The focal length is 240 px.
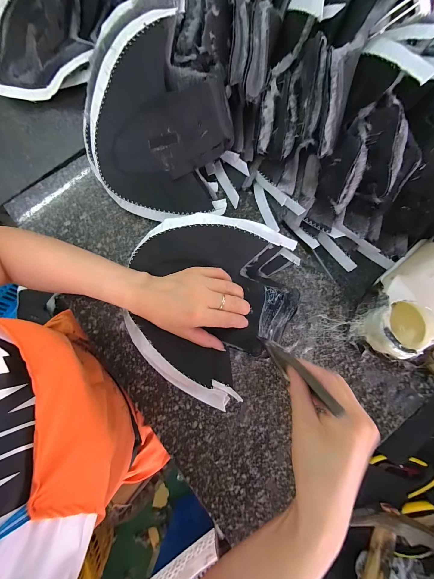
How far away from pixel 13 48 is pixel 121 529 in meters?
1.533

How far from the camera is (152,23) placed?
26.1 centimetres

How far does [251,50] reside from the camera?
0.939 ft

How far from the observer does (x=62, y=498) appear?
17.4 centimetres

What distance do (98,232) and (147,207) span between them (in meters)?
0.094

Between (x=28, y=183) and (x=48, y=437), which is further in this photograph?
(x=28, y=183)

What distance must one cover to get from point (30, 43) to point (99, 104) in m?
0.259

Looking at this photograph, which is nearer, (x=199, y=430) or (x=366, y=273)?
(x=199, y=430)

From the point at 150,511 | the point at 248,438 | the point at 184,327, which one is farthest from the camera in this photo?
the point at 150,511

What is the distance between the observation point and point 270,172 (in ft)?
1.231

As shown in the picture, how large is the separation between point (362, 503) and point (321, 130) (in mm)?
465

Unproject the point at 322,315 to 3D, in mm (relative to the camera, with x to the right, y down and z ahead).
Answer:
(159, 39, 362)

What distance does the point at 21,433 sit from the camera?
0.177 m

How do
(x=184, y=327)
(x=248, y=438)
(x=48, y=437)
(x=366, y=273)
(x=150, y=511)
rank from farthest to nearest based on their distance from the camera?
(x=150, y=511) → (x=366, y=273) → (x=248, y=438) → (x=184, y=327) → (x=48, y=437)

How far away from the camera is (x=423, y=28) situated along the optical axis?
9.20 inches

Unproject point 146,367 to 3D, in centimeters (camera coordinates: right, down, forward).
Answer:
(-10.4, 11.5, 35.4)

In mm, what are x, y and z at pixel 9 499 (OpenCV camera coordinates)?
(-134, 136, 155)

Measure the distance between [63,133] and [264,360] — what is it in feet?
1.719

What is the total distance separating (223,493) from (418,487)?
0.852ft

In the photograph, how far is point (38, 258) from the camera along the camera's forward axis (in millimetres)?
288

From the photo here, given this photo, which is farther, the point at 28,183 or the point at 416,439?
the point at 28,183

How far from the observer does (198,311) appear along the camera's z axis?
0.269 metres

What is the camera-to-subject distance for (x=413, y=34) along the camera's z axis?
0.238m
